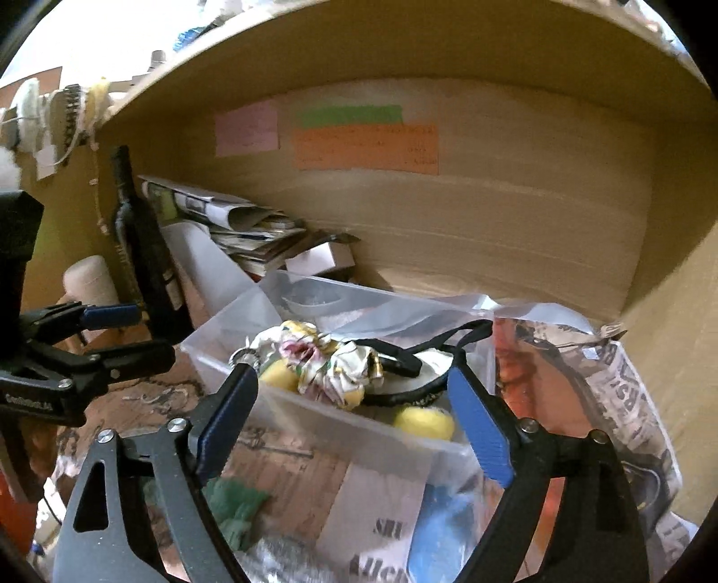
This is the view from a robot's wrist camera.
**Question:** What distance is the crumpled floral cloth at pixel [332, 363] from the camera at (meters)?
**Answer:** 0.198 m.

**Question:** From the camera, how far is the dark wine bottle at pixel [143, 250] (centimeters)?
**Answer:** 27.7 cm.

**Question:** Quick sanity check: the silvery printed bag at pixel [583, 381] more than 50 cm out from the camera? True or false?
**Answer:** False.

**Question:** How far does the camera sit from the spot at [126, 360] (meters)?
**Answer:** 0.100 m.

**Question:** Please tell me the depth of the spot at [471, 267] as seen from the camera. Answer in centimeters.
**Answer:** 34.7 cm.

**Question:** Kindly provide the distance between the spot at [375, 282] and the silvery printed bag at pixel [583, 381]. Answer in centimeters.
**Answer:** 33.0 cm.

